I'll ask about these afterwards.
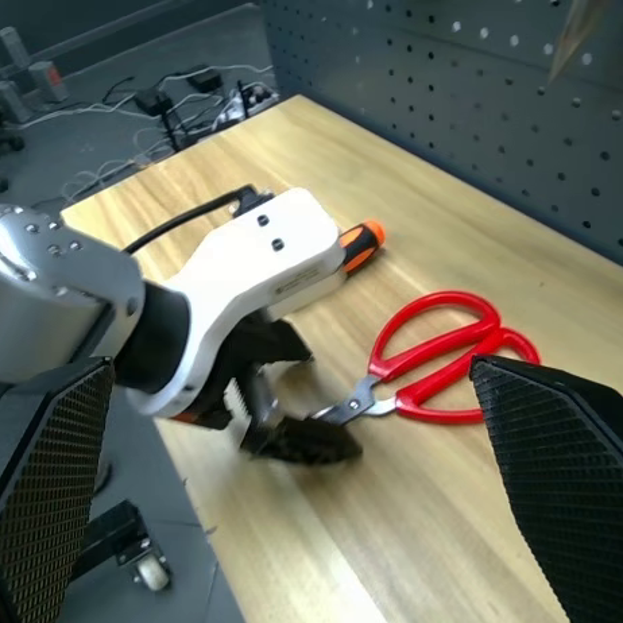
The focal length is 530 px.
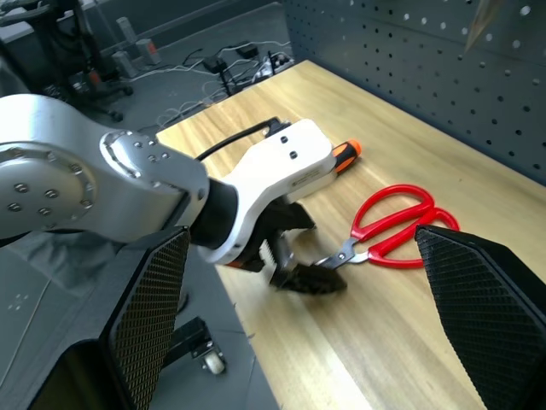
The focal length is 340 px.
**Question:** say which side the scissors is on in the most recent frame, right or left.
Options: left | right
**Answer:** right

